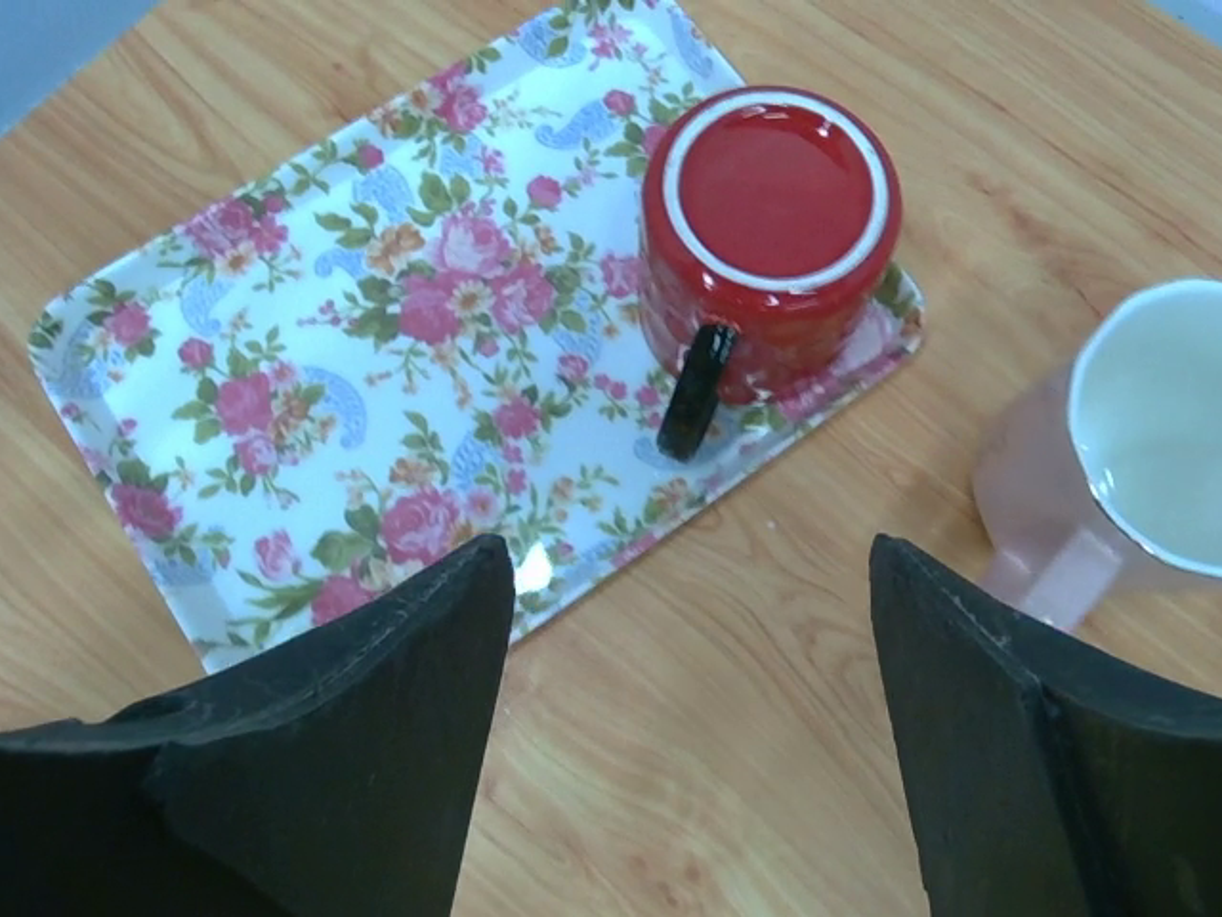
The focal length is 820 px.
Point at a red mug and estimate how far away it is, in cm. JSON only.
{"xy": [772, 182], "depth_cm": 25.3}
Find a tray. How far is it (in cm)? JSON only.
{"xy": [356, 383], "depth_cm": 32.3}
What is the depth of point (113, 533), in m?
0.310
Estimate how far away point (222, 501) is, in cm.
31.1
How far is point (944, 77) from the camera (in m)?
0.368
